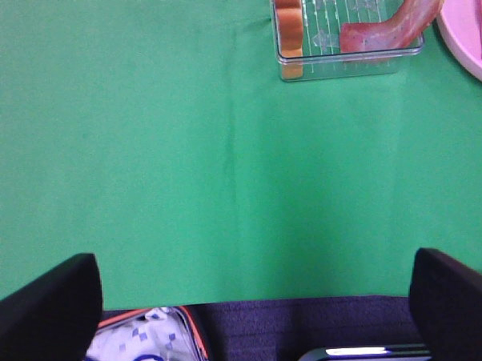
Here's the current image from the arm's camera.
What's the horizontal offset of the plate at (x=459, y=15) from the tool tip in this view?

right by 21.4 centimetres

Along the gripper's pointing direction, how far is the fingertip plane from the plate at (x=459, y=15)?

33.2 centimetres

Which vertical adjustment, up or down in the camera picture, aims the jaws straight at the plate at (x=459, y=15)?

up

